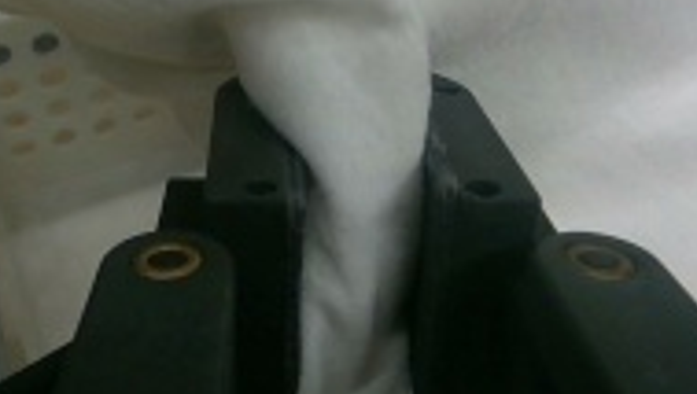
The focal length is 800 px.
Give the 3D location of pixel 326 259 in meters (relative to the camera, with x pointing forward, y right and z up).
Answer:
(0.087, -0.003, -0.007)

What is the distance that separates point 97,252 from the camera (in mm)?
279

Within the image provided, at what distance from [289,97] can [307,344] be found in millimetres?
26

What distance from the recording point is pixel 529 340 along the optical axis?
0.242ft

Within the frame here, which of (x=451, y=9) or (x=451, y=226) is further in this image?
(x=451, y=9)

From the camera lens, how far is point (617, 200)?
0.131m

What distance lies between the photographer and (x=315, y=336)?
86mm

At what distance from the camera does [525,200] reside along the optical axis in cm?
7.9

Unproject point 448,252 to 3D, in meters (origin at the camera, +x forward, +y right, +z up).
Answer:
(0.079, 0.009, -0.005)

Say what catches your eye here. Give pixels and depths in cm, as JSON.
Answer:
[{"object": "perforated white basket", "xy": [35, 127], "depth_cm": 26.3}]

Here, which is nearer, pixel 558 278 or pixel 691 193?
pixel 558 278

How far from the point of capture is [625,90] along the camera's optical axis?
133 mm

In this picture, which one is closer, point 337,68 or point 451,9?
point 337,68

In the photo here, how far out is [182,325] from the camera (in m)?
0.064

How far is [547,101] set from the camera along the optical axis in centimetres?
12.4

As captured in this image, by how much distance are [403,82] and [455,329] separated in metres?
0.026
